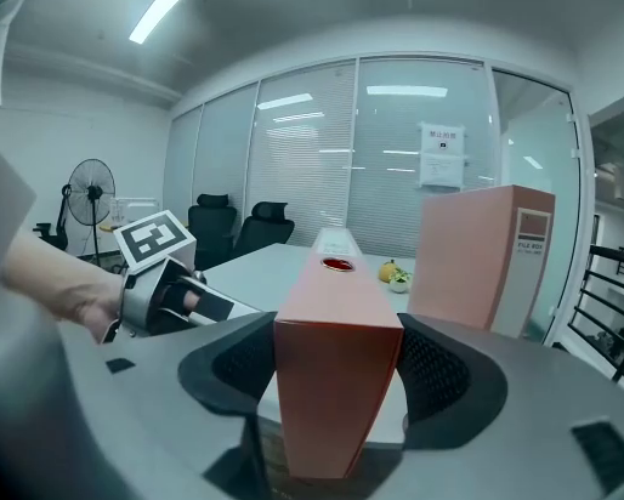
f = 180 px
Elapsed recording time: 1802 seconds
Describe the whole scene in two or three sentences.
A gripper in the foreground holds a pinkish file box over a pale table in an office-like room, with a similar box standing to the right. On the left, a person's hand is at another gripper device carrying a black-and-white marker. Behind are dark office chairs, a standing fan and glass partitions with blinds.
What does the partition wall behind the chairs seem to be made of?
It seems to be made of glass panels in light-coloured frames.
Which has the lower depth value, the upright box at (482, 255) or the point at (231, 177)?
the upright box at (482, 255)
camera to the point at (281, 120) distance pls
about 1.52 m
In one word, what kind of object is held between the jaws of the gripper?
Box
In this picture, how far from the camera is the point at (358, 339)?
about 0.07 m
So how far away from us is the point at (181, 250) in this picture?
about 0.15 m
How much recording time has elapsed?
1802 seconds
